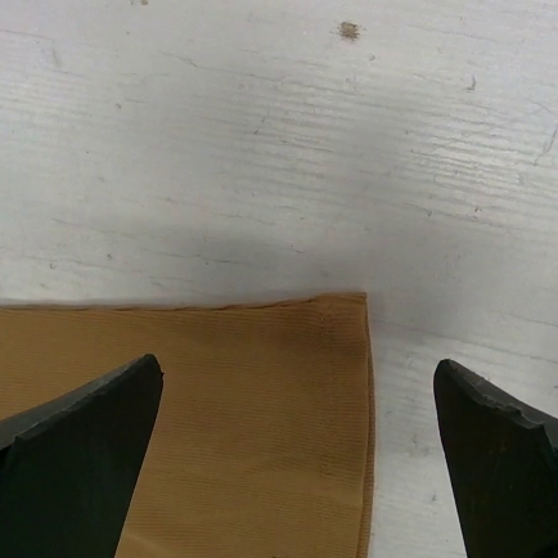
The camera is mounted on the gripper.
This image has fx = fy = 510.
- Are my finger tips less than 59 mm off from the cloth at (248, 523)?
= Nope.
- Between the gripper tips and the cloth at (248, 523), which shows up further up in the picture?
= The gripper tips.
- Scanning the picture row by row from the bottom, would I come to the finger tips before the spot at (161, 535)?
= Nope.
